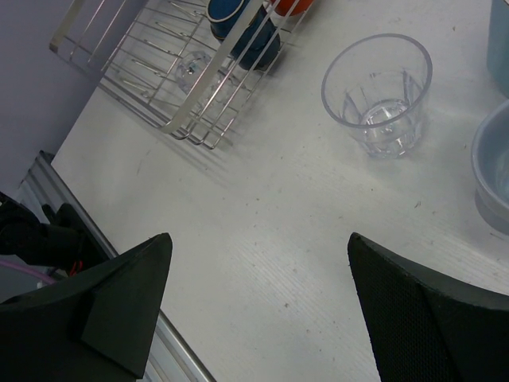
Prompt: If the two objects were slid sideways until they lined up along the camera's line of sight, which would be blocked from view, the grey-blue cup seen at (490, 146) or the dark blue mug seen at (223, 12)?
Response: the dark blue mug

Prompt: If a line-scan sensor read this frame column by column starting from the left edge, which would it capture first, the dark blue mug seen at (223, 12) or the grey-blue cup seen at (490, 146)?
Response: the dark blue mug

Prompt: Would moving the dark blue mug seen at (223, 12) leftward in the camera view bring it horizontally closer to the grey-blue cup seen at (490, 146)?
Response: no

